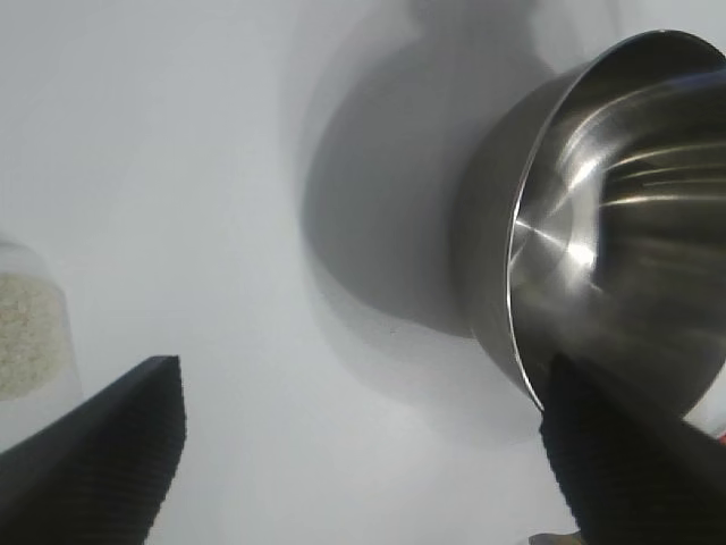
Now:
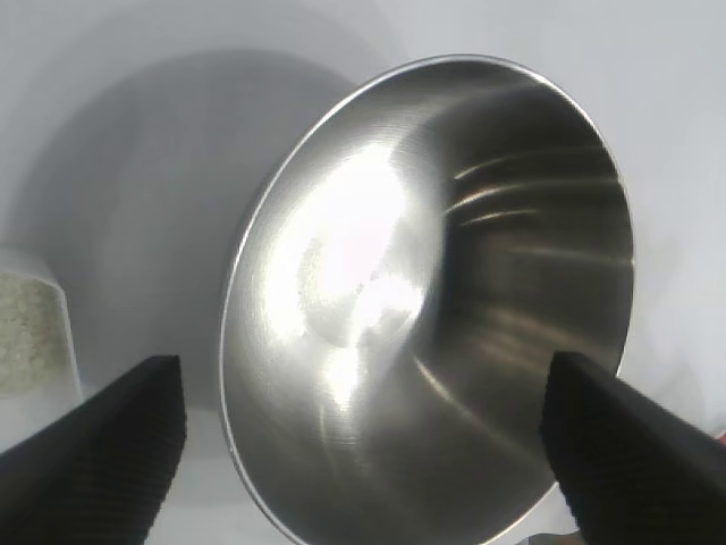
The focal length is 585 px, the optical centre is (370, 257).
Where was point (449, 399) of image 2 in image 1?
moved
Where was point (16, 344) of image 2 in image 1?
[17, 345]
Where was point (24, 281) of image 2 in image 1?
[25, 281]
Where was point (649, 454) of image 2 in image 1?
on the gripper
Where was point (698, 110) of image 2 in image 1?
hidden
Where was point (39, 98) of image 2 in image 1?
[39, 99]
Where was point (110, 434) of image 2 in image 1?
on the gripper
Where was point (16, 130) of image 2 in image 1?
[16, 130]
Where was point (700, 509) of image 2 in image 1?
on the gripper
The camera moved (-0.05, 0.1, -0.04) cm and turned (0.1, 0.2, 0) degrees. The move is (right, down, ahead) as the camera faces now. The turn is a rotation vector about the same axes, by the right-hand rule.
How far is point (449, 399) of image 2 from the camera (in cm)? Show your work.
In image 1: it moved, so can't triangulate
Depth by eye ≈ 32.0 cm
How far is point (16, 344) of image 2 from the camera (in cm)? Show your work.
In image 1: (17, 345)
Lens distortion: small
With the camera's turn undone = (17, 345) rotated by (-0.1, -0.2, 0) degrees = (14, 346)
Shift in x = 14 - 16 = -2 px, too small to triangulate
Depth by eye ≈ 23.8 cm
